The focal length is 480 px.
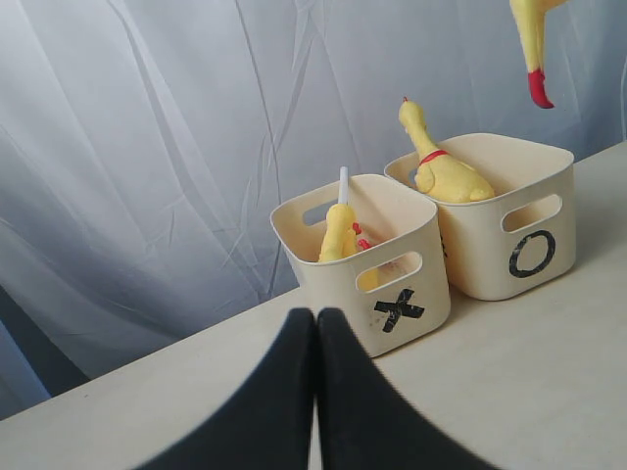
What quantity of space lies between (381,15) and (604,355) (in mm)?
613

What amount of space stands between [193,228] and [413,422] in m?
0.82

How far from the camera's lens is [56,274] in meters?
0.89

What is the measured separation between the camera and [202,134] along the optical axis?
803 mm

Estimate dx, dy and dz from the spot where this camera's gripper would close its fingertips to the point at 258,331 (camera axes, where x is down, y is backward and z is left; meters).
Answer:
(0.139, -0.576, 0.080)

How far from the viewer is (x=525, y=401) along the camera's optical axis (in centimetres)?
45.9

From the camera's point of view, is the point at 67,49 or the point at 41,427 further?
the point at 67,49

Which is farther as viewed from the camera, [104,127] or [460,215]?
[104,127]

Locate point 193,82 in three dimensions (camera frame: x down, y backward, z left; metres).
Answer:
(-0.208, -0.772, 0.190)

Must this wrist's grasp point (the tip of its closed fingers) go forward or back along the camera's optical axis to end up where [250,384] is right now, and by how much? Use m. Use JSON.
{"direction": "back", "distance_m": 0.039}

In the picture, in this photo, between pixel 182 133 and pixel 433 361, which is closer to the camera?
pixel 433 361

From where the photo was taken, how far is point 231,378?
2.023ft

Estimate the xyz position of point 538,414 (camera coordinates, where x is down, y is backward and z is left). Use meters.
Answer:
(0.184, -0.443, -0.205)

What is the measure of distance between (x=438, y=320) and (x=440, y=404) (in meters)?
0.11

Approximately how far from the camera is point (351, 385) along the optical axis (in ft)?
0.27

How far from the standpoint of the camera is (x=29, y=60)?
0.71 m

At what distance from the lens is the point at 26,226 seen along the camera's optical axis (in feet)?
2.70

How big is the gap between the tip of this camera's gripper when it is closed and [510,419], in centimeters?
40.6

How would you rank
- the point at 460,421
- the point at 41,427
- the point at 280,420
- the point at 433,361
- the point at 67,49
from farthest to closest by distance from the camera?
the point at 67,49, the point at 41,427, the point at 433,361, the point at 460,421, the point at 280,420

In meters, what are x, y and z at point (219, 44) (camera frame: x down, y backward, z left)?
(-0.266, -0.765, 0.146)

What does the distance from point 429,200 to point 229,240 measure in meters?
0.43

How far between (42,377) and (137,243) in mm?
385

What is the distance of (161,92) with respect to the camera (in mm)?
765

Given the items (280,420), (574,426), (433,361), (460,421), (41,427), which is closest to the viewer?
(280,420)

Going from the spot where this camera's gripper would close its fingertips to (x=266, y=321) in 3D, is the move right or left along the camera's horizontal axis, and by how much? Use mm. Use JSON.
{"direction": "left", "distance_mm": 69}

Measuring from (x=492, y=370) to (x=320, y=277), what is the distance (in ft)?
0.66

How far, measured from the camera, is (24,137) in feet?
2.45
